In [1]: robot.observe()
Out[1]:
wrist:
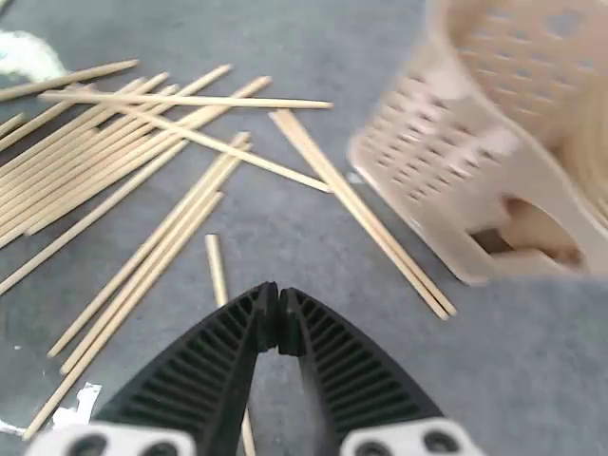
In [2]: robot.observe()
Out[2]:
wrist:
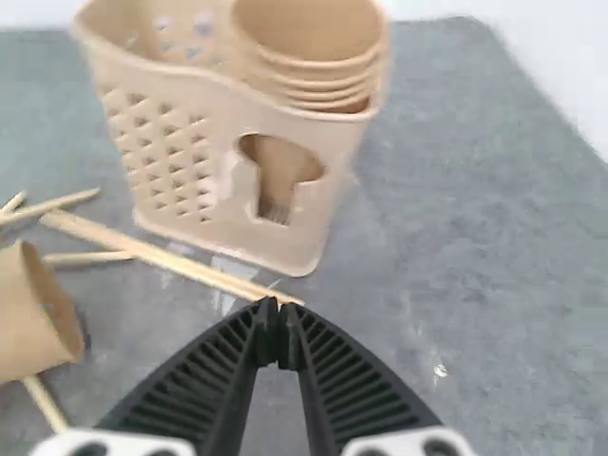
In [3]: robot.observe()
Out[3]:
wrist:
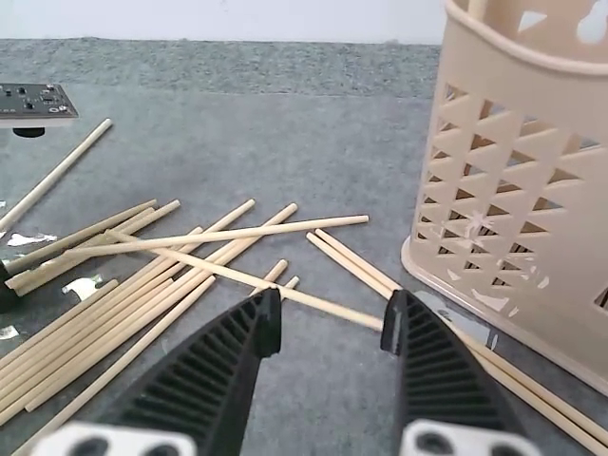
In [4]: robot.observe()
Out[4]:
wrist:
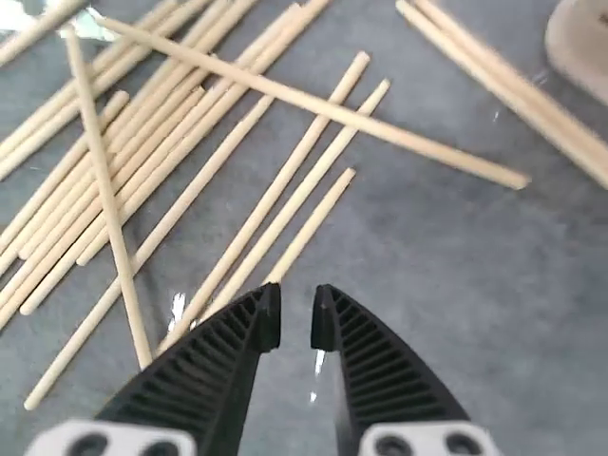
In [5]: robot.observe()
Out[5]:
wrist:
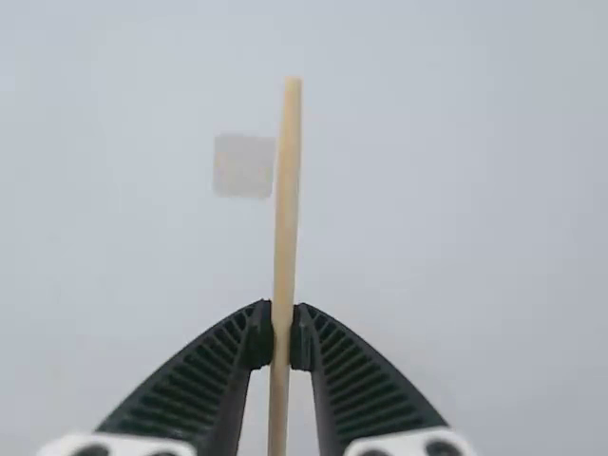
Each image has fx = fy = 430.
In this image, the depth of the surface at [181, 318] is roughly forty-four centimetres.
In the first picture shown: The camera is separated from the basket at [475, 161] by twenty centimetres.
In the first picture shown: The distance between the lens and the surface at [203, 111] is thirty-one centimetres.
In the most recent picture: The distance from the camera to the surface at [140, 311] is forty-four centimetres.
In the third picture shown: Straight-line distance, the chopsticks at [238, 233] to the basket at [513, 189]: seventeen centimetres.
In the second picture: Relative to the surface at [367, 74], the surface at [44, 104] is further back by seventeen centimetres.
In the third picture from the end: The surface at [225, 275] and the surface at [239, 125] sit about fourteen centimetres from each other.
